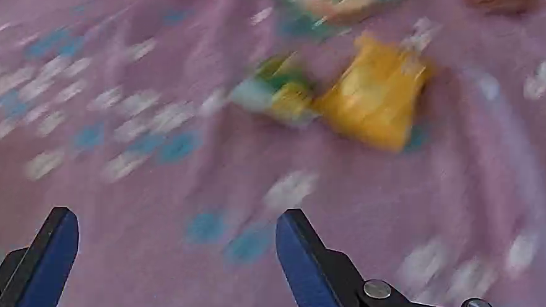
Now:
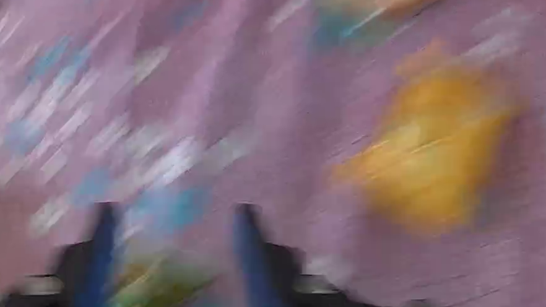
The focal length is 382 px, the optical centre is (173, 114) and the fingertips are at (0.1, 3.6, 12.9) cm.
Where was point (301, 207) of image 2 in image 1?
[271, 140]
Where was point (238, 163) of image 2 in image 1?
[220, 113]
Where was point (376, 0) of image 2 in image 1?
[328, 10]
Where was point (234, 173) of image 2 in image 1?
[218, 120]
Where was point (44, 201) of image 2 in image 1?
[39, 153]
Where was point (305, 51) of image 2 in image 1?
[270, 43]
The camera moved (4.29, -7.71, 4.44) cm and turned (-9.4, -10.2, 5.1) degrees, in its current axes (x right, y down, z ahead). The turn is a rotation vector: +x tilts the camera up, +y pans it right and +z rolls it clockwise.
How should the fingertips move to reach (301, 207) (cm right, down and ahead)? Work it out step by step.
In image 1: (271, 140)
Lens distortion: small
Without the rotation = (271, 140) rotated by (9.4, 10.2, -5.1) degrees = (348, 64)
Shift in y = 64 − 207 = -143 px
Pixels from centre = 64 − 114 = -50 px
Depth = (focal length × move down − pixels from centre × move ahead) ÷ shift = (382 × (-7.71) − (-50) × 4.44) ÷ (-143) = (-2945.22 − (-222)) ÷ (-143) = -2723.22 ÷ (-143) = 19.0 cm
Right of the camera ≈ 6.8 cm
Down from the camera ≈ 4.9 cm
From the fingertips = (right, down, depth) − fingertips = (6.8, 4.9, 19.0) − (0.1, 3.6, 12.9) = (6.7, 1.3, 6.1) cm
Between the fingers? no
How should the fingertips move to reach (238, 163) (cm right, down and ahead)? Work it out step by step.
In image 1: (220, 113)
Lens distortion: small
Without the rotation = (220, 113) rotated by (9.4, 10.2, -5.1) degrees = (290, 41)
Shift in y = 41 − 163 = -122 px
Pixels from centre = 41 − 114 = -73 px
Depth = (focal length × move down − pixels from centre × move ahead) ÷ shift = (382 × (-7.71) − (-73) × 4.44) ÷ (-122) = (-2945.22 − (-324.12)) ÷ (-122) = -2621.1 ÷ (-122) = 21.5 cm
Right of the camera = (x − centre x) × depth ÷ focal length = (238 − 173) × 21.5 ÷ 382 = 3.7 cm
Down from the camera = (y − centre y) × depth ÷ focal length = (163 − 114) × 21.5 ÷ 382 = 2.8 cm
From the fingertips = (right, down, depth) − fingertips = (3.7, 2.8, 21.5) − (0.1, 3.6, 12.9) = (3.6, -0.8, 8.6) cm
Between the fingers? no
